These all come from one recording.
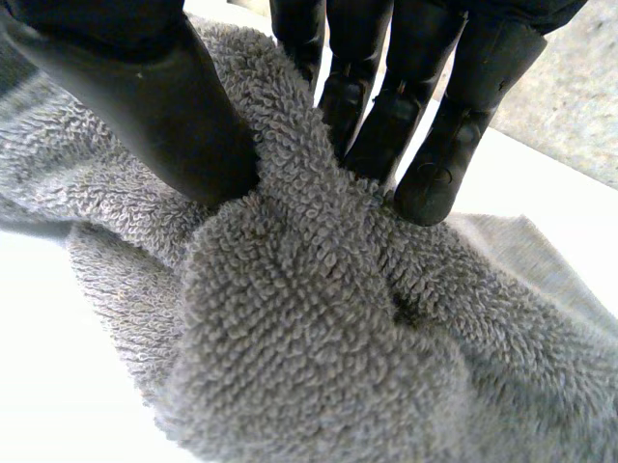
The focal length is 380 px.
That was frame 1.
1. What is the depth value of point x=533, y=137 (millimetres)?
The estimated depth of point x=533, y=137 from the camera is 514 millimetres.
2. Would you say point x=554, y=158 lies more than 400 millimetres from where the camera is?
yes
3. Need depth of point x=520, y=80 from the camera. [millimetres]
Point x=520, y=80 has a depth from the camera of 504 millimetres.
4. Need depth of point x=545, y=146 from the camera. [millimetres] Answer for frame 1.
The distance between the lens and point x=545, y=146 is 508 millimetres.
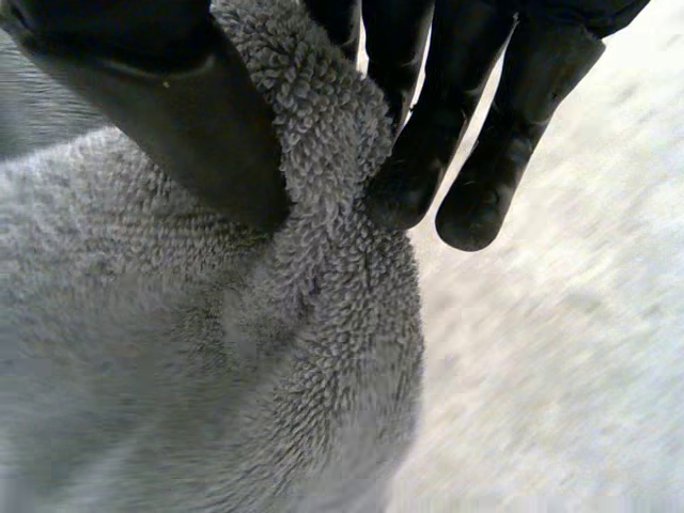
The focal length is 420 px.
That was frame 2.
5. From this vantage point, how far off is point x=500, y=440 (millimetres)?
The range from the camera to point x=500, y=440 is 538 millimetres.
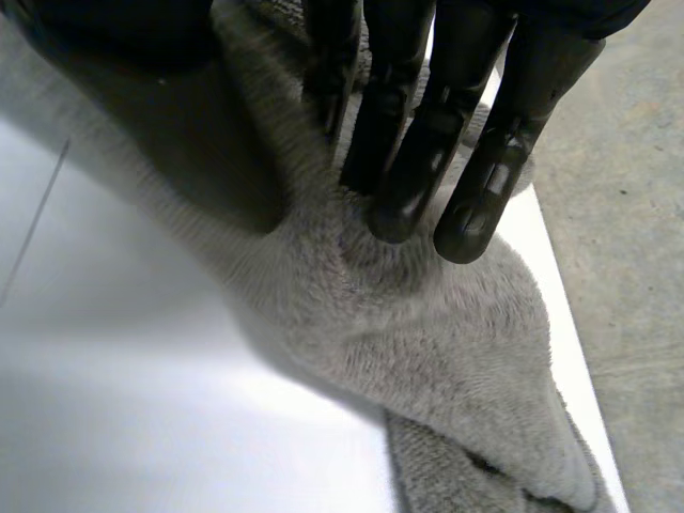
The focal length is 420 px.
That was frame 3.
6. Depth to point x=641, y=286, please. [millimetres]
In this image, the depth of point x=641, y=286 is roughly 483 millimetres.
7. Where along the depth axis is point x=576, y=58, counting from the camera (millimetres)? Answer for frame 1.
The camera is separated from point x=576, y=58 by 458 millimetres.
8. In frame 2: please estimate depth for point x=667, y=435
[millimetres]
The range from the camera to point x=667, y=435 is 486 millimetres.
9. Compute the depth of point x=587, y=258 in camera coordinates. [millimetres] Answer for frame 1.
From where the picture was taken, point x=587, y=258 is about 328 millimetres away.
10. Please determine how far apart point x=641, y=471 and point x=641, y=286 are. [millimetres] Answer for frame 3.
Straight-line distance, point x=641, y=471 to point x=641, y=286: 197 millimetres.
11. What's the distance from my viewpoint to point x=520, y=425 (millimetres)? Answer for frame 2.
The camera sees point x=520, y=425 at a depth of 536 millimetres.
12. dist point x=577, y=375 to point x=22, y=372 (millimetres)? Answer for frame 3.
Measured in 3D, the distance from point x=577, y=375 to point x=22, y=372 is 500 millimetres.
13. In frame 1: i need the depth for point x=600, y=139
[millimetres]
Seen from the camera, point x=600, y=139 lies at a depth of 466 millimetres.
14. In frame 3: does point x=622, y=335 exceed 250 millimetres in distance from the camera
yes
